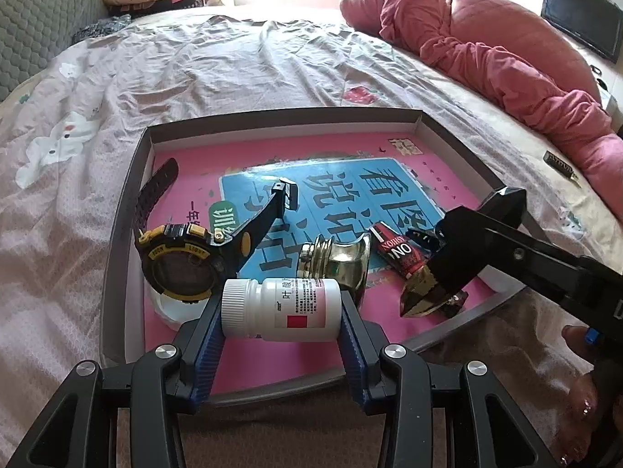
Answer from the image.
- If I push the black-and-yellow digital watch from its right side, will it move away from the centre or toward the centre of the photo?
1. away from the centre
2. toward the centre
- 1.
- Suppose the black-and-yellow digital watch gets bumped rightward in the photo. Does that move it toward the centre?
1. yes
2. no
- 1.
